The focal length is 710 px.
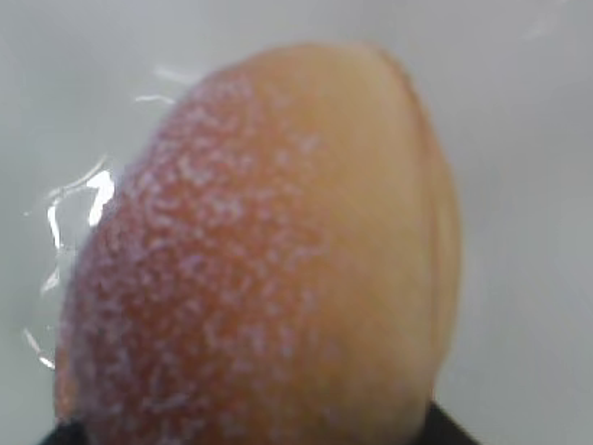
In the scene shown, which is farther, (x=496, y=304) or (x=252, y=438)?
(x=496, y=304)

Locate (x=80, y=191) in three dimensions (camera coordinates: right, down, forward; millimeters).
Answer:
(-64, -9, 206)

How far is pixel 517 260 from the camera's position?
0.199 meters

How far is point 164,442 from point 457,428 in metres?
0.038

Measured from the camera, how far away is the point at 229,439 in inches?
3.14

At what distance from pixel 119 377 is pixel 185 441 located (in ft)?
0.035

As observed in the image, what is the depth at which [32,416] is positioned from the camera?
0.649 feet

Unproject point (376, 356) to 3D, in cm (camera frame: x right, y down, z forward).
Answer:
(0.9, 1.6, 8.5)

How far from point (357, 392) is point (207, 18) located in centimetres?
14.7

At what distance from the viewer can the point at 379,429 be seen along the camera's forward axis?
87 mm

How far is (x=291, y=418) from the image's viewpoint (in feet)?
0.265

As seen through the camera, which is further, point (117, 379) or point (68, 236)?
point (68, 236)

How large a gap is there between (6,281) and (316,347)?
145 millimetres

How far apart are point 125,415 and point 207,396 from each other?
0.011m

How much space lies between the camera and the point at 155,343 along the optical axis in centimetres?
8.1

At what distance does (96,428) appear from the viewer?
8.4 cm

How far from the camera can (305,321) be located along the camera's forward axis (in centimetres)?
8.1

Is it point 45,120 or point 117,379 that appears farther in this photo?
point 45,120

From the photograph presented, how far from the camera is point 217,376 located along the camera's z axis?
8.0cm

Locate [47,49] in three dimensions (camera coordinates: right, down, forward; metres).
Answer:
(-0.074, -0.051, 0.205)
